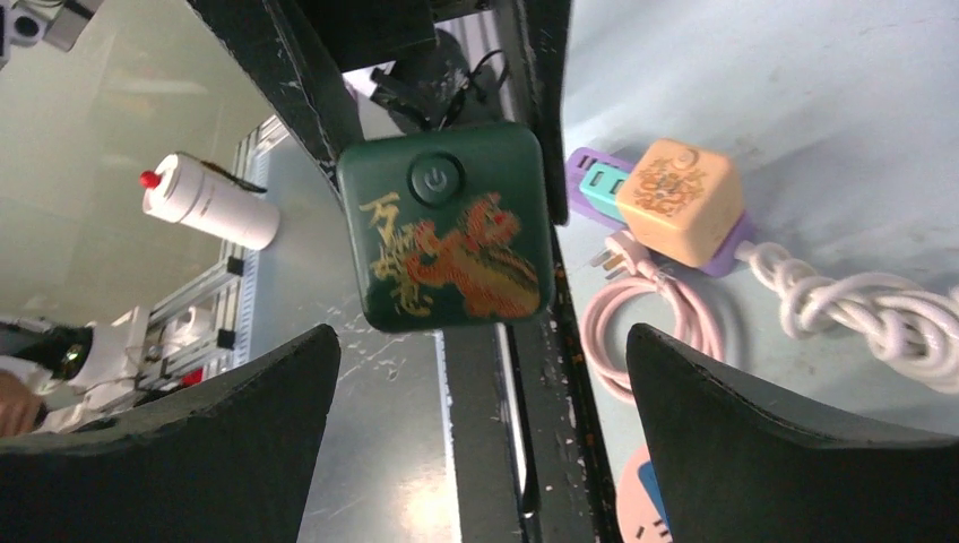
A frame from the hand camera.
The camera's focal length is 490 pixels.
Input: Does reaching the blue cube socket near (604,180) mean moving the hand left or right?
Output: right
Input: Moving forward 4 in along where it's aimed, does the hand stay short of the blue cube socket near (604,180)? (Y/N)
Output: Y
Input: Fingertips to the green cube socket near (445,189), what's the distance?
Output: approximately 4.6 cm
